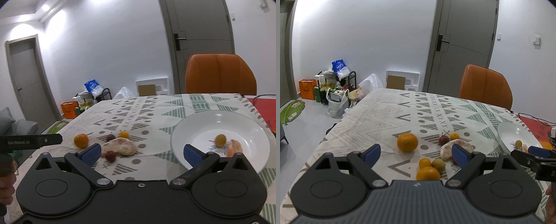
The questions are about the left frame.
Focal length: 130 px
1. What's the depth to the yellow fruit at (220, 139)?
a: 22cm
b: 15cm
a: 22cm
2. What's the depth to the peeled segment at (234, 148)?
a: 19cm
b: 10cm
a: 19cm
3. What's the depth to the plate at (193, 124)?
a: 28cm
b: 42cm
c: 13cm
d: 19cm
a: 28cm
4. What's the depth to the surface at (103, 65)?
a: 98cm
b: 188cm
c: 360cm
b: 188cm
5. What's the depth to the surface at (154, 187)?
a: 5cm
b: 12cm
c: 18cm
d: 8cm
a: 5cm
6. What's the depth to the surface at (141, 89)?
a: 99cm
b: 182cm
b: 182cm
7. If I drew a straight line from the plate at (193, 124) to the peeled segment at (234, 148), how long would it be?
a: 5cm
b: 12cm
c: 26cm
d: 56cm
b: 12cm
